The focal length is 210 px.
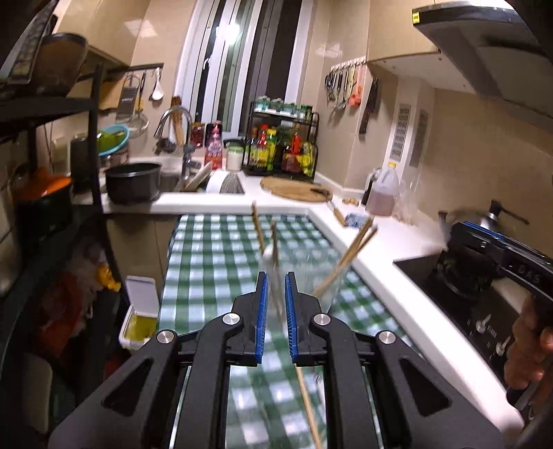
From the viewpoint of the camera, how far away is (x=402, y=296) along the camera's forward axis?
0.405m

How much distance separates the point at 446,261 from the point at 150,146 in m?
1.493

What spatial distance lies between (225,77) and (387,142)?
3.347 ft

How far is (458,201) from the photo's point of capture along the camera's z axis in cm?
67.9

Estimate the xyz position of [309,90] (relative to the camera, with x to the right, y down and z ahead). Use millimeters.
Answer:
(201, -845, 1138)

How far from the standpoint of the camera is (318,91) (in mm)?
1132

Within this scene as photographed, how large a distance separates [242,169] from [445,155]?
1091mm

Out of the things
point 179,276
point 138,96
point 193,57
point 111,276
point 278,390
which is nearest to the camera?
point 278,390

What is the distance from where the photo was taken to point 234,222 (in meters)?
0.726

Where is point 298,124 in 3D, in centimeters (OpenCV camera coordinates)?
(12.8, -59.6, 116.0)

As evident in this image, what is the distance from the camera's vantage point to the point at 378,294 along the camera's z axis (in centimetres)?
45.2

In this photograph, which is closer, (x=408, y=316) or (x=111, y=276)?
(x=408, y=316)

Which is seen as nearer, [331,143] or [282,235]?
[282,235]

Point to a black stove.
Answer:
(466, 304)

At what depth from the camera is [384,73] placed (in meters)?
0.732

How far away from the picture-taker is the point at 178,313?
1.146 feet

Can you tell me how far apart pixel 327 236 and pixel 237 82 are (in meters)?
1.089

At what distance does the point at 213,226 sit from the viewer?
675mm
